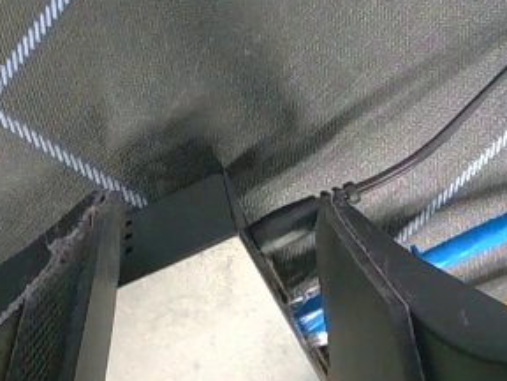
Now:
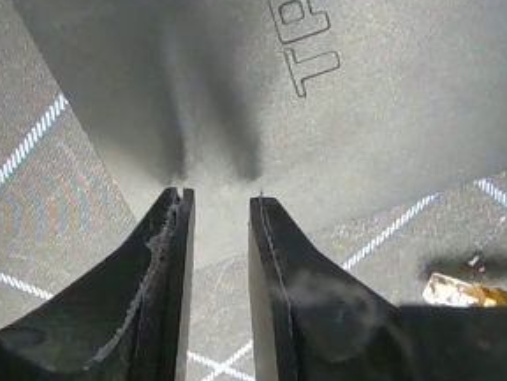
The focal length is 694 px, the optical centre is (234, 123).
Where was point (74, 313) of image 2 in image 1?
on the gripper
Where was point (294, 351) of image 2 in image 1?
on the gripper
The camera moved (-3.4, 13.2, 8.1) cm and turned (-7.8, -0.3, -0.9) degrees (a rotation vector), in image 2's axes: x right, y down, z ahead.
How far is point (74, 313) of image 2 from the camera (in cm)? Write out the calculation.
Same point in image 1: it moves with the camera, so can't triangulate
Depth by eye ≈ 8.3 cm
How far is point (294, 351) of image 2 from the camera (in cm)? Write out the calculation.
Same point in image 1: it moves with the camera, so can't triangulate
Depth by eye ≈ 6.9 cm
